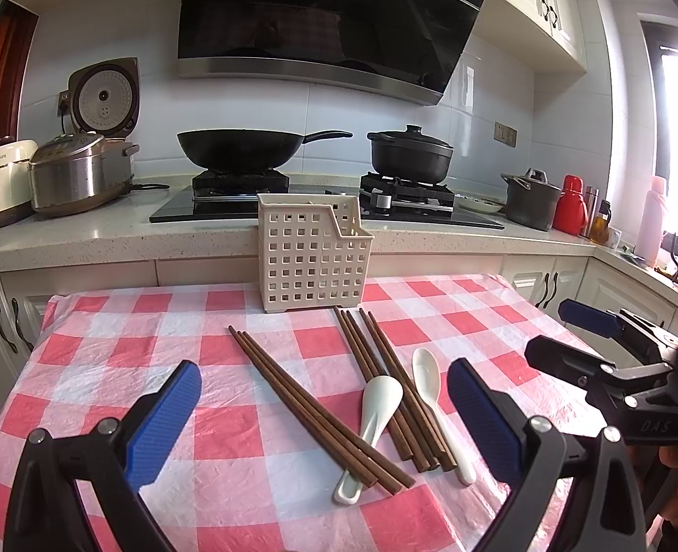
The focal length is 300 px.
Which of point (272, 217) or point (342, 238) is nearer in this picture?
point (272, 217)

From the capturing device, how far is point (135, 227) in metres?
0.387

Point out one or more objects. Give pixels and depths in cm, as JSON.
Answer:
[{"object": "checked cloth", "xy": [99, 348], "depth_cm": 26.1}]

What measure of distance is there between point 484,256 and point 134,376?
67.1cm

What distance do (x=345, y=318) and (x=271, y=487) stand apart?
9.76 inches

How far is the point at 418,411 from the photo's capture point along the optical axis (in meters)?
0.239

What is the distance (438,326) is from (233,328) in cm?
27.9

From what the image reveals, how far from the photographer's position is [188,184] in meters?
0.851

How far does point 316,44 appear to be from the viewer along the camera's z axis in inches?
27.07

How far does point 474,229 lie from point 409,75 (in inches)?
24.46

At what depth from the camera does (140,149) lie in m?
0.762

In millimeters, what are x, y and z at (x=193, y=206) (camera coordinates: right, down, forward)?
(-278, -135, 512)

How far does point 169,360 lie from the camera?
0.273m

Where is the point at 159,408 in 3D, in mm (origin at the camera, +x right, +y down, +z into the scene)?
(-53, 40, 70)

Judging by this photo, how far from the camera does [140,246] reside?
0.363m

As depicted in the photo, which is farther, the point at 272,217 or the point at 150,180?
the point at 150,180

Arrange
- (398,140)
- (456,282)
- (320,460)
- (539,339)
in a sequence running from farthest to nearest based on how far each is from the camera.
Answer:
(398,140) > (456,282) > (320,460) > (539,339)

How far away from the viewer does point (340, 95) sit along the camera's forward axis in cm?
91.4
